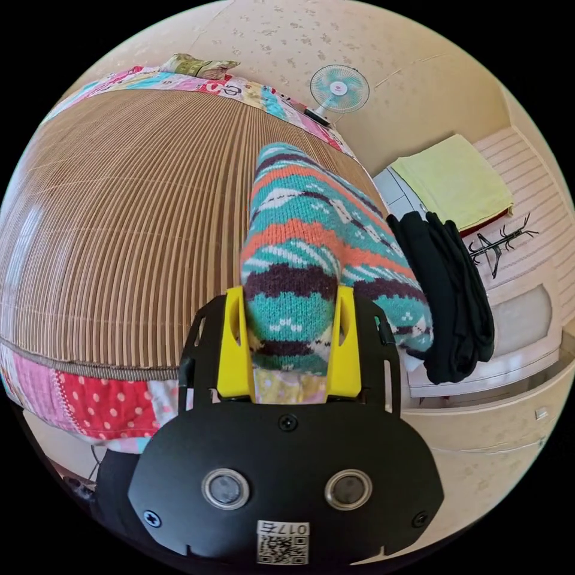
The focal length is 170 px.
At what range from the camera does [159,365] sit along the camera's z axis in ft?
0.46

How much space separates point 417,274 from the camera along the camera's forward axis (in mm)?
360

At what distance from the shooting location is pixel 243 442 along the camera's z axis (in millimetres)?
39

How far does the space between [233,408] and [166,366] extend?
0.15 metres

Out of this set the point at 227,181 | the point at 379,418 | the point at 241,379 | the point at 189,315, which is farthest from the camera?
the point at 227,181

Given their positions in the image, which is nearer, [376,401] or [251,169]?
[376,401]

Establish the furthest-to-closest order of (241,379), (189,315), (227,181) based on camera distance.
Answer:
(227,181) → (189,315) → (241,379)

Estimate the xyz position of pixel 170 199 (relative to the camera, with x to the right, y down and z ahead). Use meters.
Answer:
(-0.173, -0.138, 0.188)

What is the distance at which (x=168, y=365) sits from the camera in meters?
0.15

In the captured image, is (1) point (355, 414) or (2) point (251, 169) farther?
(2) point (251, 169)

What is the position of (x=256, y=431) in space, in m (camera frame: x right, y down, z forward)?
(-0.010, 0.043, 0.042)

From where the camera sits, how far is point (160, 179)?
7.24 inches

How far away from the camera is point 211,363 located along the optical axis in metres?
0.07

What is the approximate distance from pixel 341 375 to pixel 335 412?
0.02 m

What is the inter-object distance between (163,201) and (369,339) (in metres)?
0.29

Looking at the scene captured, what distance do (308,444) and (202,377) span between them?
5.1cm

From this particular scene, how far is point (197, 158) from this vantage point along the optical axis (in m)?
0.23

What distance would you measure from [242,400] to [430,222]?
57.9cm

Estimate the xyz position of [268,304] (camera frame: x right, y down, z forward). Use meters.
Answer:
(-0.011, 0.006, 0.096)

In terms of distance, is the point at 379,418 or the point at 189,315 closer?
the point at 379,418

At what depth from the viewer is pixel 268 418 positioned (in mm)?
46

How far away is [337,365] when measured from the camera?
0.07 m

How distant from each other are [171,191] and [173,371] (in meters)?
0.25
